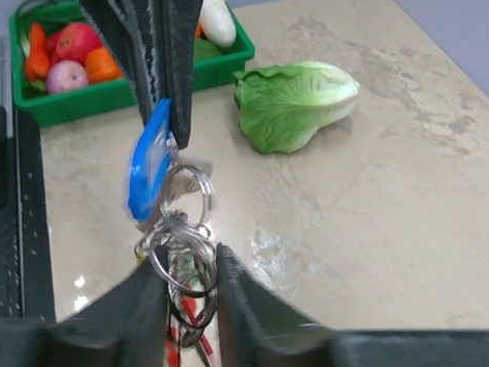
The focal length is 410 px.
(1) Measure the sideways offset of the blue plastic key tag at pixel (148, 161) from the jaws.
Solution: Roughly 11 millimeters to the left.
